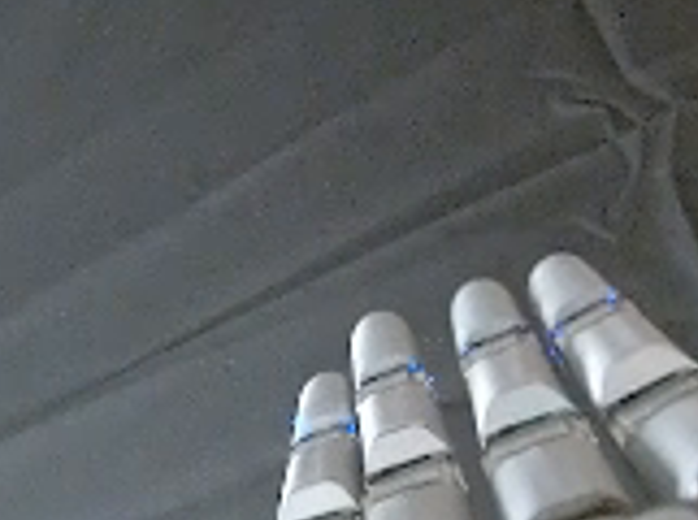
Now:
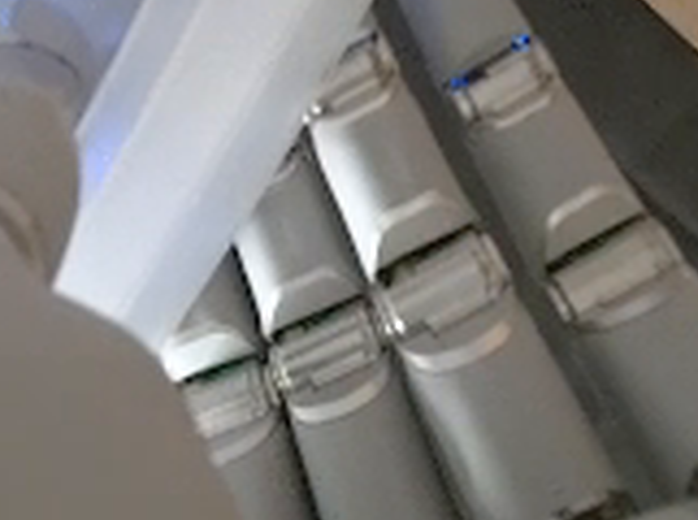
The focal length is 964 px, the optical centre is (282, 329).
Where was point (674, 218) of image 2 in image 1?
[599, 32]
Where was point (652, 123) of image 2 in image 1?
out of view
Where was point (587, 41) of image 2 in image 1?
out of view
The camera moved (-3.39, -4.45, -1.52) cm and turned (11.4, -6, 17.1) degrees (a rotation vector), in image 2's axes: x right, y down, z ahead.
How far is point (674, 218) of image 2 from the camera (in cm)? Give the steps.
Same point in image 1: (599, 32)
Lens distortion: small, but non-square pixels can throw off triangulation
Depth by eye ≈ 61.3 cm
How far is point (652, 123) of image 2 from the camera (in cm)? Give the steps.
Same point in image 1: out of view, so can't triangulate
Depth by eye ≈ 63.0 cm
